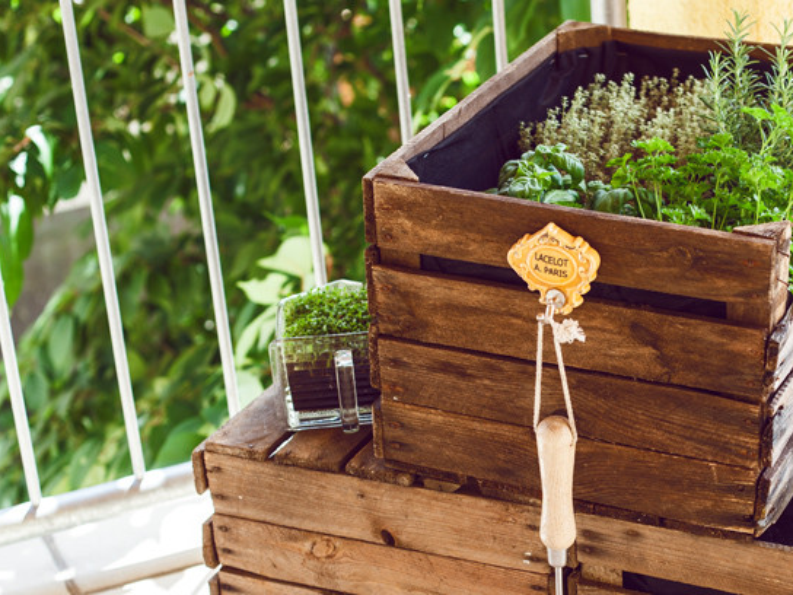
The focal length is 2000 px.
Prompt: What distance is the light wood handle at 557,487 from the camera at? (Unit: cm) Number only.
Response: 173.6

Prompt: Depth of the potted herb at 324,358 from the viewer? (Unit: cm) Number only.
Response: 196.3

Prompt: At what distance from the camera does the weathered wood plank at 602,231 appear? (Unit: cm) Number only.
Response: 166.6

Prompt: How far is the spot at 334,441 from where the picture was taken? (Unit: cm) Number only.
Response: 195.5

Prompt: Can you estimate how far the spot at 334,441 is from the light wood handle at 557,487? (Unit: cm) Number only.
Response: 31.5

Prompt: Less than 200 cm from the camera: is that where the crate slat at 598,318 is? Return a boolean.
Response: true

